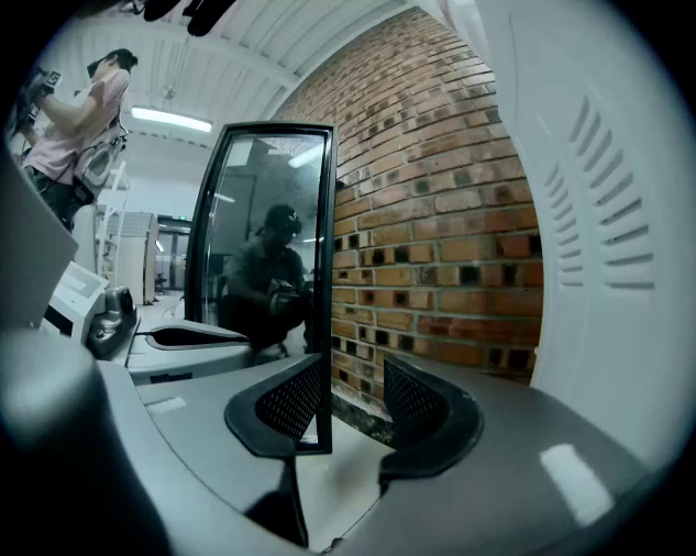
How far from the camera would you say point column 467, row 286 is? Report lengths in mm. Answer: 320 mm.
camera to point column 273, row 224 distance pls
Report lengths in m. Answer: Point column 273, row 224 sits about 0.391 m away.
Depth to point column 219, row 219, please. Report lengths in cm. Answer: Close to 35.9 cm.
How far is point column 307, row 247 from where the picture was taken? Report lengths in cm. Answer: Point column 307, row 247 sits about 40.4 cm away.
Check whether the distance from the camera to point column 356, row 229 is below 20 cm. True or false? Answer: false
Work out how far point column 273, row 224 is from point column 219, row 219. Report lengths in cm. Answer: Looks like 15.1 cm.
